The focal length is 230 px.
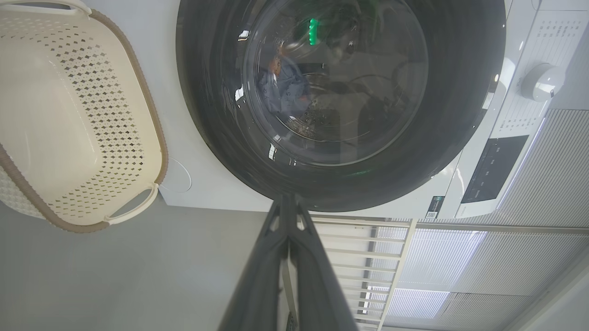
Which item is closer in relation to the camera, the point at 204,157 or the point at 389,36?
the point at 389,36

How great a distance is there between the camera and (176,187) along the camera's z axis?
533mm

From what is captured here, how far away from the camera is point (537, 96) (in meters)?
0.316

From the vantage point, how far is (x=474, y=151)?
383 mm

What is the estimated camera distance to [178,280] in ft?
2.191

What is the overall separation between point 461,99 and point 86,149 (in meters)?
0.640

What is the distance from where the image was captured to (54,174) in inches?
13.78

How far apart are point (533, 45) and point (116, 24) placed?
0.628m

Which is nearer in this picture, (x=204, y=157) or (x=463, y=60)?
(x=463, y=60)

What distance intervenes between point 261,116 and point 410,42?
0.891 ft

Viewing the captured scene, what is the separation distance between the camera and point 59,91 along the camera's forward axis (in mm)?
357

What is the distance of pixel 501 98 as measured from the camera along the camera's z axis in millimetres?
331

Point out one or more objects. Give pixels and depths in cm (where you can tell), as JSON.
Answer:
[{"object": "light blue clothes", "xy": [282, 90]}, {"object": "dial", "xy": [542, 83], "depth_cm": 30.6}, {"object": "cream basket", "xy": [69, 119], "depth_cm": 37.5}]

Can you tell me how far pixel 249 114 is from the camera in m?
0.404

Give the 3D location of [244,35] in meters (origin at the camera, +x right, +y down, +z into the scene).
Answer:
(-0.078, -0.196, 0.343)

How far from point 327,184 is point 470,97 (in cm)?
25.9

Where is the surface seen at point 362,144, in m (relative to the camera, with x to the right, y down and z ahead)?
(0.125, -0.032, 0.415)
